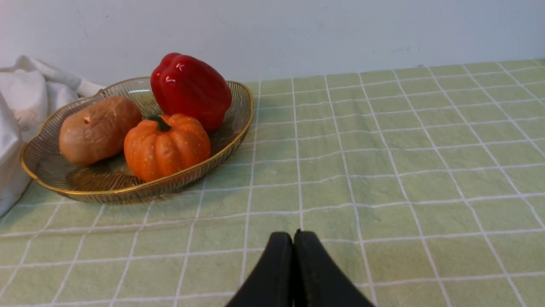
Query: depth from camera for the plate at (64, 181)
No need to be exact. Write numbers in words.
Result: Three hundred eighty-seven millimetres
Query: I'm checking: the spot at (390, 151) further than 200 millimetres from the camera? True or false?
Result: True
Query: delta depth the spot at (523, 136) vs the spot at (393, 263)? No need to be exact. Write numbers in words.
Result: One hundred ten millimetres
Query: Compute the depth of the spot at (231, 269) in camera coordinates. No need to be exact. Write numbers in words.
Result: Two hundred ninety-six millimetres
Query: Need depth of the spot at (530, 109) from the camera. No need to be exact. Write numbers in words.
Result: Four hundred thirty-two millimetres
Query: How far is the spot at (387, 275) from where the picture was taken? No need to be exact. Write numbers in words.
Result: Two hundred seventy-six millimetres
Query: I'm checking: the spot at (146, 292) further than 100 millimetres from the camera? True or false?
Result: True
